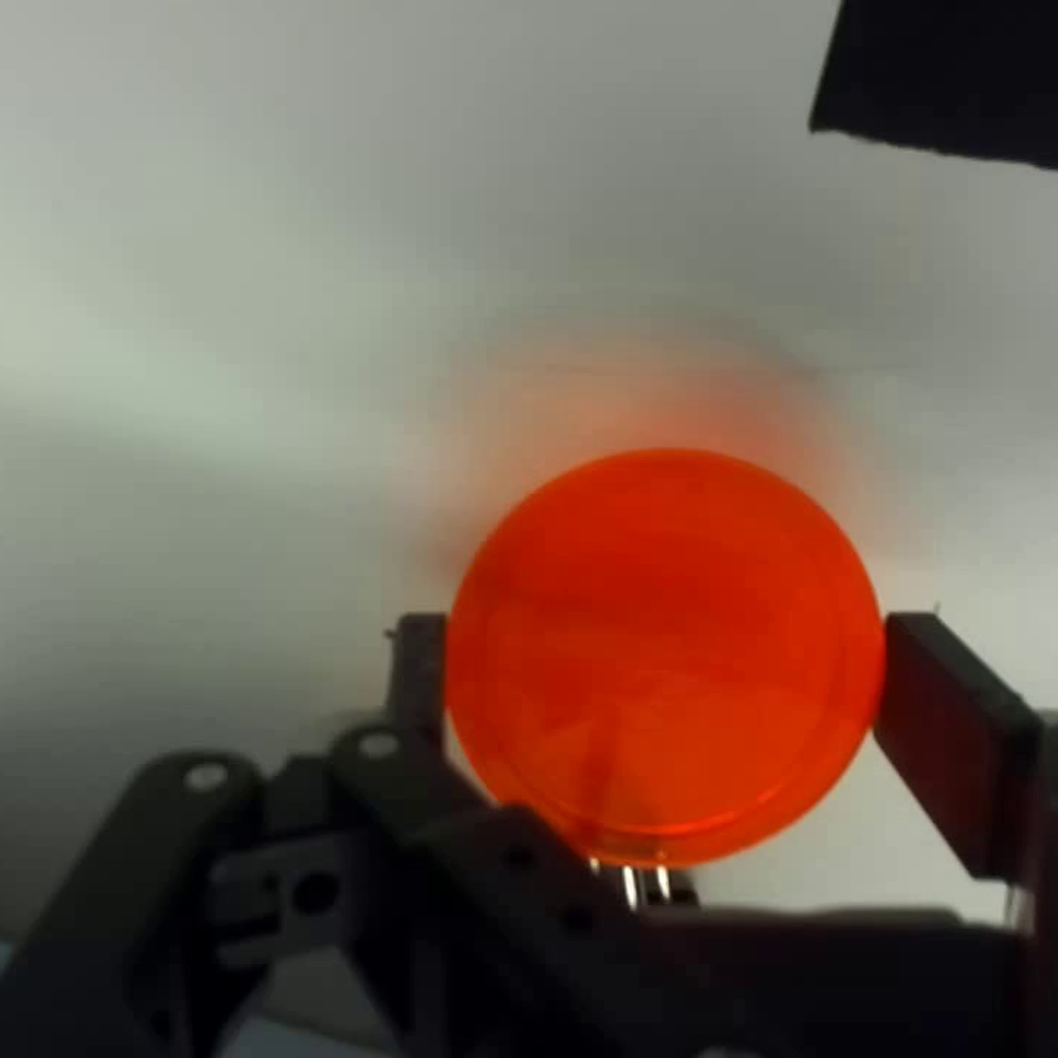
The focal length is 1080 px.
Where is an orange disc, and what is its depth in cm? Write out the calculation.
Position in the image: (664, 648)
Opposite edges: (494, 528), (835, 784)
Size in pixels = sqrt((835 - 494)^2 + (784 - 528)^2) = 426 px
Real size ≈ 6.3 cm
Depth = focal length * real size / size in pixels = 1080 * 6.3 / 426 = 16.0 cm
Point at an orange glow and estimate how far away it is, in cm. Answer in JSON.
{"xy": [657, 385], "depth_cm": 18.2}
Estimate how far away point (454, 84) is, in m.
0.17
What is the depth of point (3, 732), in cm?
22.2
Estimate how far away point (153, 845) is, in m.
0.10
